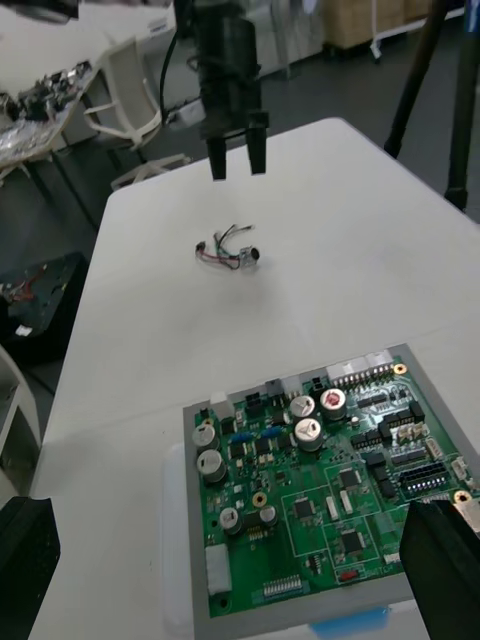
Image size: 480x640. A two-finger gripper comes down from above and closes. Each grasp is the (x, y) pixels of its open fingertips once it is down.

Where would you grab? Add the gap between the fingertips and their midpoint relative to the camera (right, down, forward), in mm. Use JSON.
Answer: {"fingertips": [[212, 544], [254, 500]], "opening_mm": 38, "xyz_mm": [0, 130, 252]}

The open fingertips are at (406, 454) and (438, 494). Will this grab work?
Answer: Yes

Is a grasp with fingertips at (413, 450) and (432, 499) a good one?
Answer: Yes

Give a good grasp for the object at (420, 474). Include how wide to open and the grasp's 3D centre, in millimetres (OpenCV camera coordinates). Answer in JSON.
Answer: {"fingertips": [[412, 453], [434, 497]], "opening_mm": 29, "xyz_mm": [116, 95, 241]}

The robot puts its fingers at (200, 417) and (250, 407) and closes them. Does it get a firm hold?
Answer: Yes

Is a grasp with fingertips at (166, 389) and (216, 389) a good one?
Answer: No

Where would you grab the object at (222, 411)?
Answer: [[198, 410], [253, 410]]

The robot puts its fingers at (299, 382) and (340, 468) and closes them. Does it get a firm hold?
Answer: No

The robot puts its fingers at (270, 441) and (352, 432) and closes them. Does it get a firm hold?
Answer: Yes

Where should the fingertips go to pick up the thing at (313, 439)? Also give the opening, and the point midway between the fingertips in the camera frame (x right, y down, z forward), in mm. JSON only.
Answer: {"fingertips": [[293, 380], [324, 481]], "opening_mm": 84, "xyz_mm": [53, 76, 284]}

